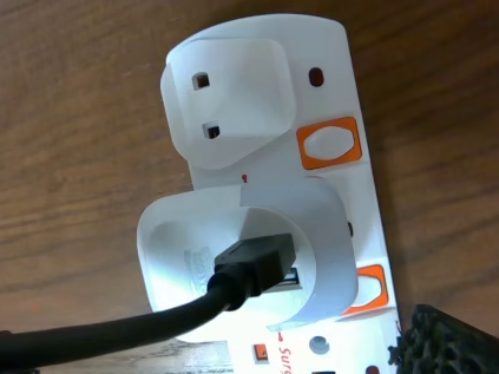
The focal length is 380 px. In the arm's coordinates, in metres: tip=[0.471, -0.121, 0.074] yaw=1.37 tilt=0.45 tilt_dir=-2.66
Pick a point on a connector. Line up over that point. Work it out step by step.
Connector: at (254, 264)
Going straight down, the gripper lands at: (226, 311)
Offset right in the picture ≈ 0.014 m
Offset up in the picture ≈ 0.024 m
Picture right, in the arm's axes = (cos(yaw), sin(yaw)) = (cos(1.37), sin(1.37)) = (0.199, 0.980)
Picture up, in the arm's axes = (-sin(yaw), cos(yaw)) = (-0.980, 0.199)
Move = offset right * picture right + offset up * picture up = 0.014 * (0.199, 0.980) + 0.024 * (-0.980, 0.199) = (-0.021, 0.018) m
Target = tip + move = (0.471, -0.121) + (-0.021, 0.018) = (0.450, -0.103) m
Length of the move = sqrt((-0.021)^2 + 0.018^2) = 0.028 m
Lined up before the move (within 0.02 m)? 0.028 >= 0.02, so no
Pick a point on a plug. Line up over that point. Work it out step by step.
Plug: at (228, 93)
Going straight down, the gripper lands at: (226, 311)
Offset right in the picture ≈ -0.005 m
Offset up in the picture ≈ 0.074 m
Picture right, in the arm's axes = (cos(yaw), sin(yaw)) = (cos(1.37), sin(1.37)) = (0.199, 0.980)
Picture up, in the arm's axes = (-sin(yaw), cos(yaw)) = (-0.980, 0.199)
Move = offset right * picture right + offset up * picture up = -0.005 * (0.199, 0.980) + 0.074 * (-0.980, 0.199) = (-0.074, 0.010) m
Target = tip + move = (0.471, -0.121) + (-0.074, 0.010) = (0.397, -0.111) m
Length of the move = sqrt((-0.074)^2 + 0.010^2) = 0.075 m
Lined up before the move (within 0.02 m)? 0.075 >= 0.02, so no
